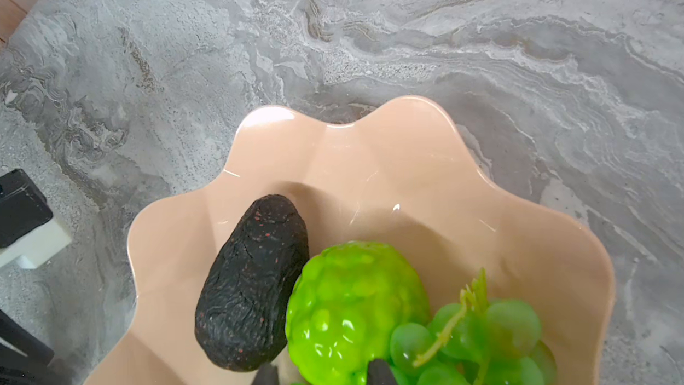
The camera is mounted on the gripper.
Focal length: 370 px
After trading the spots of the black avocado and the bright green knobbly fruit located at column 360, row 291, which way would the black avocado have moved in the picture, left or right?
=> right
Where would you grab the black avocado, its right or left side, to pull it in toward the middle of the image?
=> right
